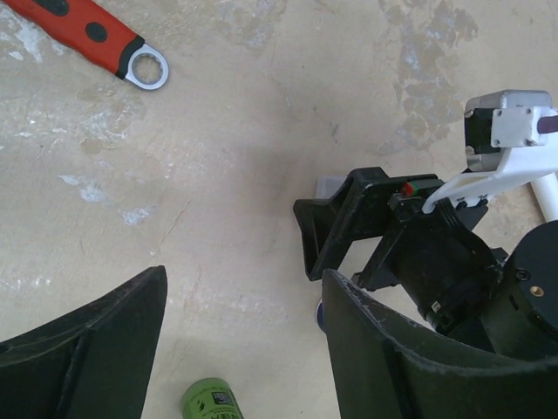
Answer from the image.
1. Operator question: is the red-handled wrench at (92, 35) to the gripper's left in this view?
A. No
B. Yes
B. Yes
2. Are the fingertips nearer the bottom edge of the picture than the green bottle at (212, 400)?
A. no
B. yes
A. no
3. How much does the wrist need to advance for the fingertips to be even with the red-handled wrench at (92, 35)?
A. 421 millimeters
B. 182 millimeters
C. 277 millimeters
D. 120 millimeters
B. 182 millimeters
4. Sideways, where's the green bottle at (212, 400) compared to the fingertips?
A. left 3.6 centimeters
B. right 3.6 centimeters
A. left 3.6 centimeters
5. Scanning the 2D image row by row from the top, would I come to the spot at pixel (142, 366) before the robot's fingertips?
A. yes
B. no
B. no
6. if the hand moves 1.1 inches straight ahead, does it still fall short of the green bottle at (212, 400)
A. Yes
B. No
B. No
